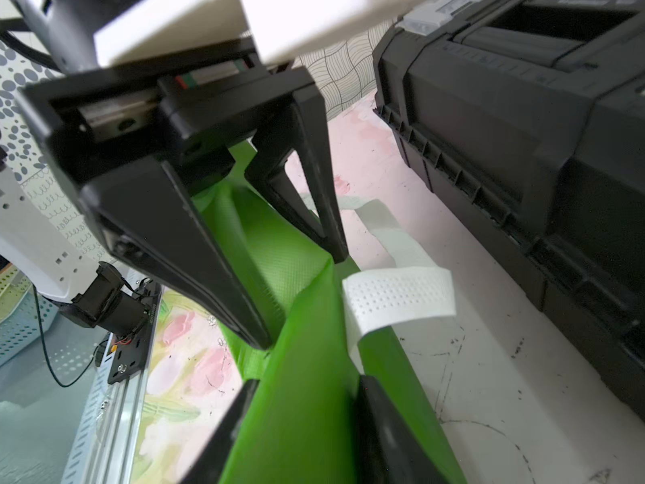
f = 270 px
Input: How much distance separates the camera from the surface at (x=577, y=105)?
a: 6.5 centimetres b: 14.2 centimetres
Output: b: 14.2 centimetres
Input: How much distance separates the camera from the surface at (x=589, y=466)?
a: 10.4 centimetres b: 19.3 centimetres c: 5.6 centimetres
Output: b: 19.3 centimetres
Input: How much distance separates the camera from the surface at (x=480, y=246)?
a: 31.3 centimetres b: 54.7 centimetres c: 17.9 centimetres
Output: a: 31.3 centimetres
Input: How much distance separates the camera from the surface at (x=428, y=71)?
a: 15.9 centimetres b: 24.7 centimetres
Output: b: 24.7 centimetres
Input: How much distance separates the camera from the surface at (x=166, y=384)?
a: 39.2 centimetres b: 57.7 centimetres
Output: a: 39.2 centimetres
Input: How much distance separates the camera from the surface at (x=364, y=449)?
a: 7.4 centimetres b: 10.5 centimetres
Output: a: 7.4 centimetres
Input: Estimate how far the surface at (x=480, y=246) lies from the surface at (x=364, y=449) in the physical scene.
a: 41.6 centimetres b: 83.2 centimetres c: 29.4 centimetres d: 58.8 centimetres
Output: c: 29.4 centimetres
